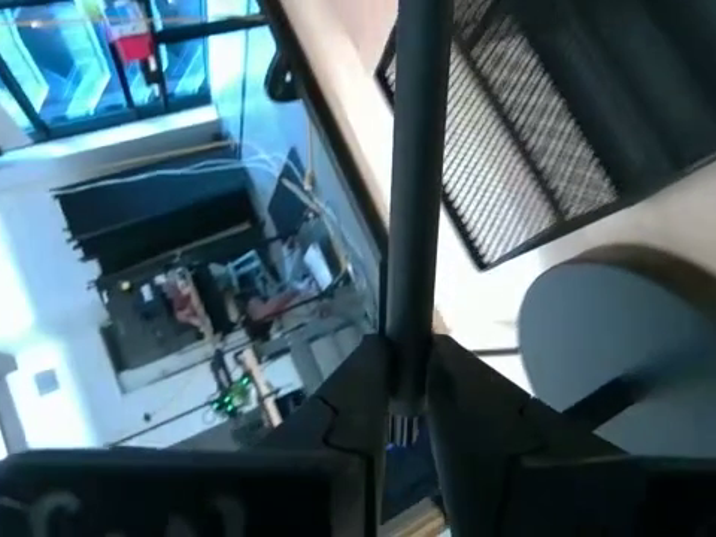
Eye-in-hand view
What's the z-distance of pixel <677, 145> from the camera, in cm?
Roughly 19.0 centimetres from the viewpoint.
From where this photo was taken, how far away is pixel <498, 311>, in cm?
37.8 centimetres, roughly.
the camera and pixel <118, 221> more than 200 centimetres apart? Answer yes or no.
Yes.
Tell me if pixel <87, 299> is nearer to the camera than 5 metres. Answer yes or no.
Yes.
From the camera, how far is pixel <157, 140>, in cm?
Roughly 429.6 centimetres.
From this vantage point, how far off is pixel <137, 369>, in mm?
Close to 3262 millimetres.
